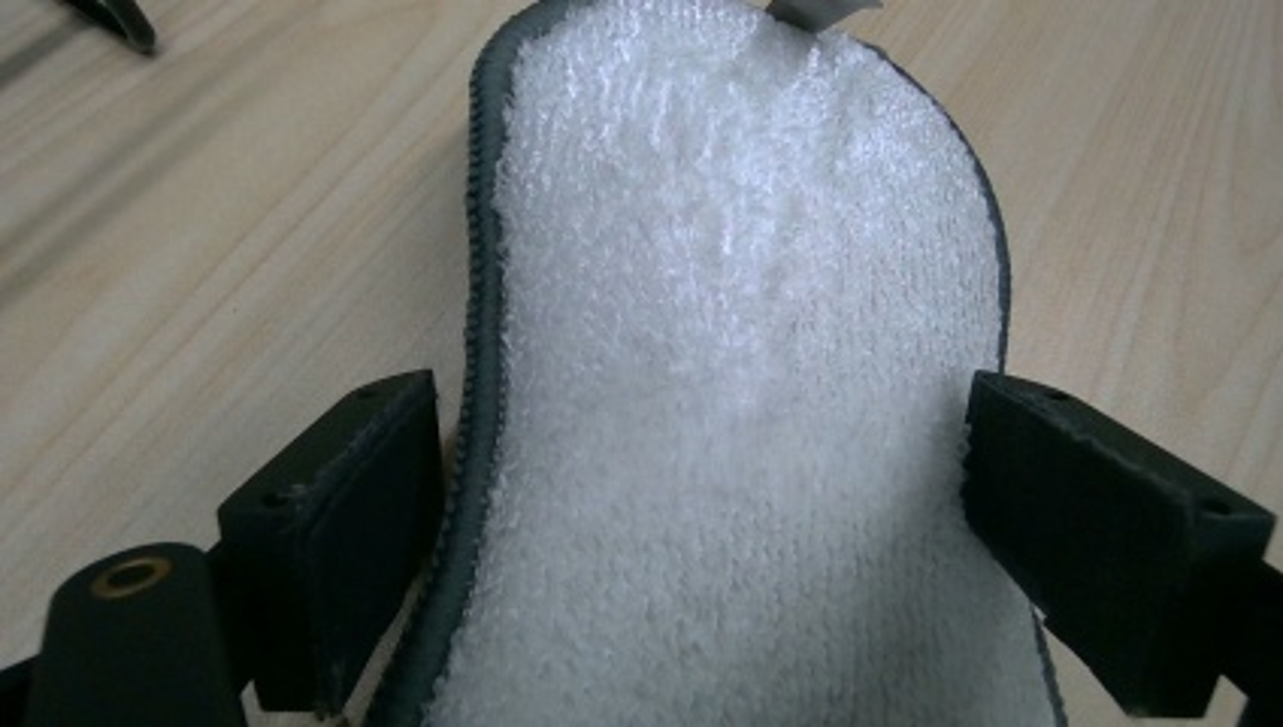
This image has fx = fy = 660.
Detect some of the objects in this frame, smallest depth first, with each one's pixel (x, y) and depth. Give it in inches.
black plastic object: [134, 637]; 2.3 in
black plastic object: [322, 546]; 2.8 in
black plastic object: [1154, 570]; 2.9 in

